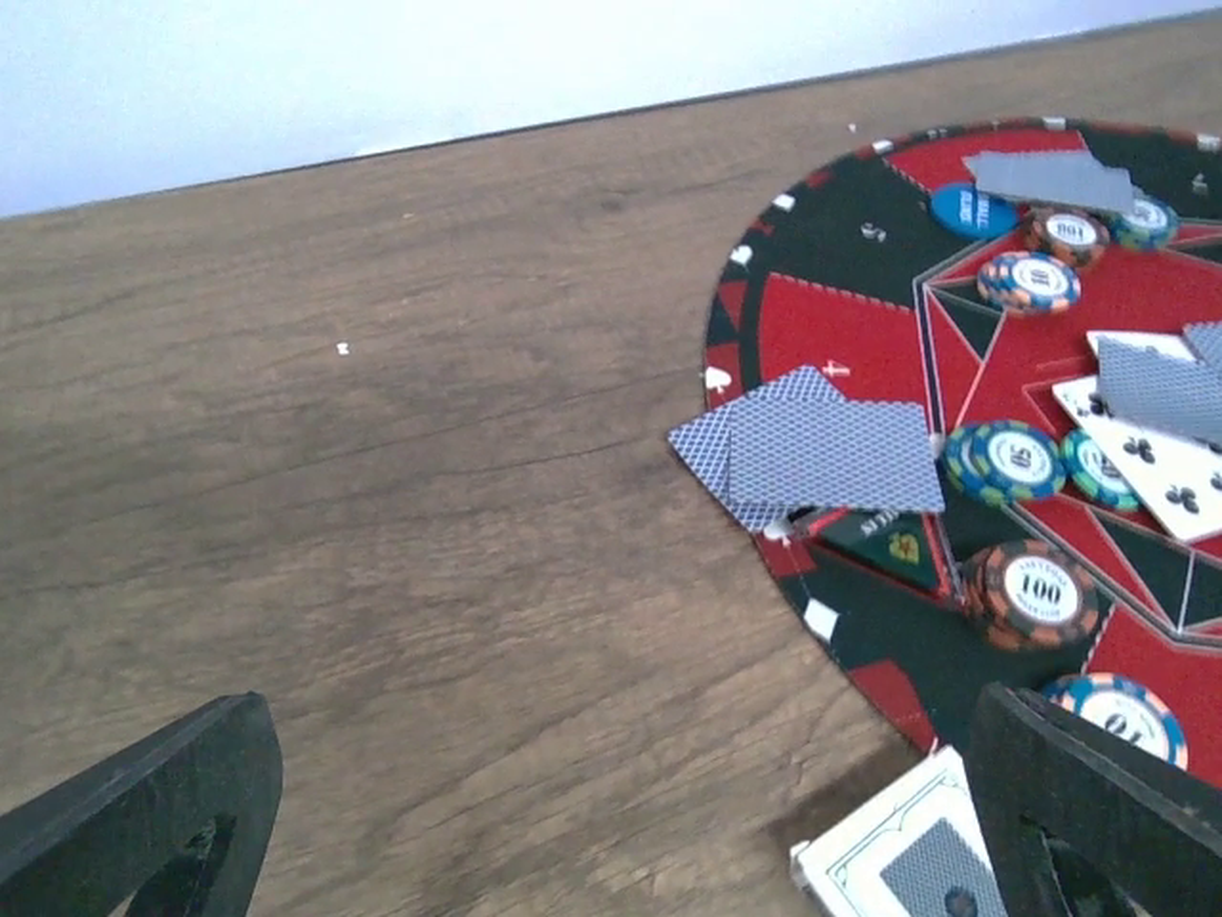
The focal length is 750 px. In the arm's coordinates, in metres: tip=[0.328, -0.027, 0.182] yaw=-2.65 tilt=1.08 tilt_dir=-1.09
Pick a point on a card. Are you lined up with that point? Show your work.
Card: pixel (905, 858)
Going straight down, the gripper lands at: (622, 907)
Gap right in the image ~ 0.085 m
Gap up in the image ~ 0.010 m
Image right, in the arm's axes = (cos(yaw), sin(yaw)) = (cos(-2.65), sin(-2.65)) = (-0.882, -0.472)
Image up, in the arm's axes = (-sin(yaw), cos(yaw)) = (0.472, -0.882)
Move = gap right * image right + gap up * image up = 0.085 * (-0.882, -0.472) + 0.010 * (0.472, -0.882) = (-0.070, -0.049) m
Target = tip + move = (0.328, -0.027) + (-0.070, -0.049) = (0.258, -0.076) m
Distance to move = sqrt((-0.070)**2 + (-0.049)**2) = 0.085 m
Lined up (within 0.02 m)? 0.085 >= 0.02, so no
